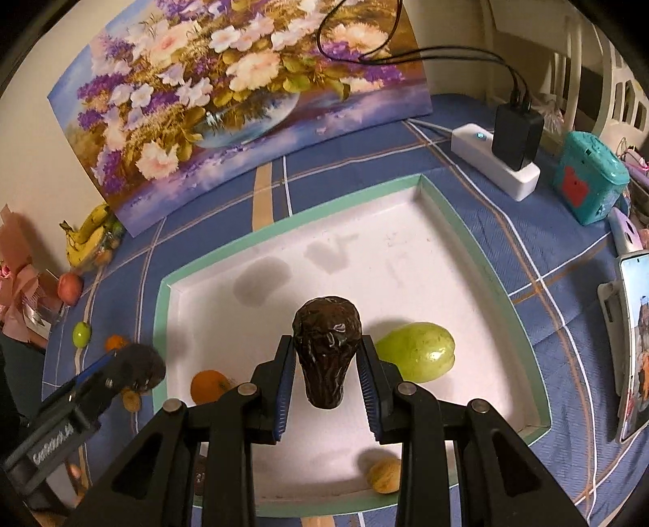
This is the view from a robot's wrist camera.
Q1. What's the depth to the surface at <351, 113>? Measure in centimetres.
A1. 30 centimetres

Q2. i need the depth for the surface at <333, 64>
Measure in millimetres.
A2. 246 millimetres

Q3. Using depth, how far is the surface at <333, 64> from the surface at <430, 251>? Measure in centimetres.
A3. 28 centimetres

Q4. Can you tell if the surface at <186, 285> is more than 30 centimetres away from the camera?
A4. no

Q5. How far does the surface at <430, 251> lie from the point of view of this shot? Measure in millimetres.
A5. 194 millimetres

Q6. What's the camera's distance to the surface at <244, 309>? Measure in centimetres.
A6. 22 centimetres

